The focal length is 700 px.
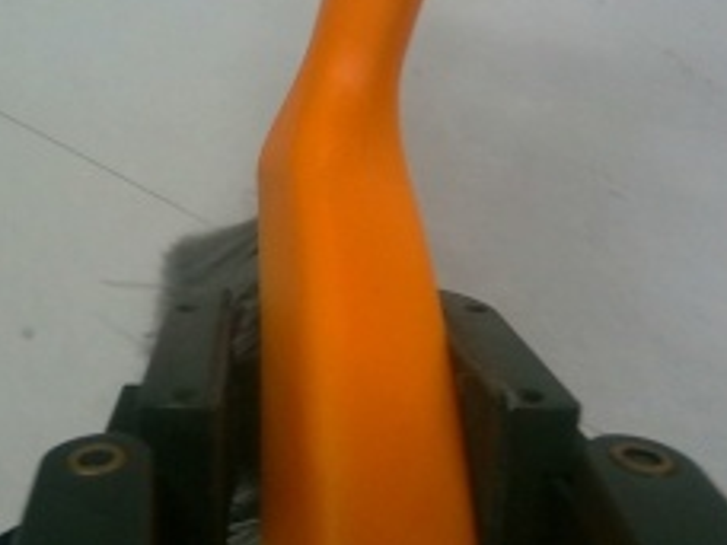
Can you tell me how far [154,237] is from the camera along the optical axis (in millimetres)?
170

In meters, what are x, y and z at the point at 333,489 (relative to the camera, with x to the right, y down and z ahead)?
(-0.003, 0.024, 0.075)

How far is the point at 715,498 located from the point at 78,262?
148mm

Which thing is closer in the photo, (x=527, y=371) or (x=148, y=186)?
(x=527, y=371)

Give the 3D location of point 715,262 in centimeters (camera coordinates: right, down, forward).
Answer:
(6.8, -0.2, 14.6)

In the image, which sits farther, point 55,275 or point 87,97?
point 87,97

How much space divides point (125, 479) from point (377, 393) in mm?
31

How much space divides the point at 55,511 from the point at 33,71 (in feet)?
0.611

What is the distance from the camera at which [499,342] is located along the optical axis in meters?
0.090

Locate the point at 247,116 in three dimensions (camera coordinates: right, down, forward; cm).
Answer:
(-3.1, -4.1, 18.3)

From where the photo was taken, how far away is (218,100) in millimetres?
187

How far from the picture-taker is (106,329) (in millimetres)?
160

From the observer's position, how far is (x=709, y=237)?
149mm

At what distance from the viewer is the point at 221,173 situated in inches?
6.90

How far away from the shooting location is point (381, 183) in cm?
10.4

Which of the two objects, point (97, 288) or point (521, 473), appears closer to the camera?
point (521, 473)

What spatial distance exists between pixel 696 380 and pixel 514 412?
7.6cm

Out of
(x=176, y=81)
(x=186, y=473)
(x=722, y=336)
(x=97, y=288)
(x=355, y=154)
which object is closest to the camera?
(x=186, y=473)

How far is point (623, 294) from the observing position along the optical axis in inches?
5.74

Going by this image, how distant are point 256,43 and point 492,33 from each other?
0.063 metres

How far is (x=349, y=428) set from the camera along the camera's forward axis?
0.079 metres

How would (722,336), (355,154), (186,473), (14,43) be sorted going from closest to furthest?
(186,473), (355,154), (722,336), (14,43)
